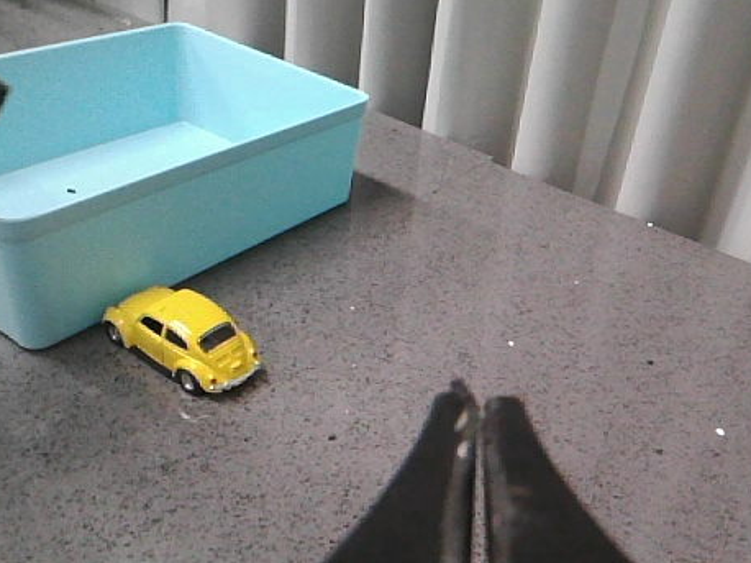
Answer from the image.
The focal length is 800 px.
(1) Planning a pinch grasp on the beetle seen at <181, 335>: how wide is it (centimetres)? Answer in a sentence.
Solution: It's about 4.8 cm across.
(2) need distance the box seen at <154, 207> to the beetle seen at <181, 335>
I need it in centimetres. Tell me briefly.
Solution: Just about 9.2 cm.
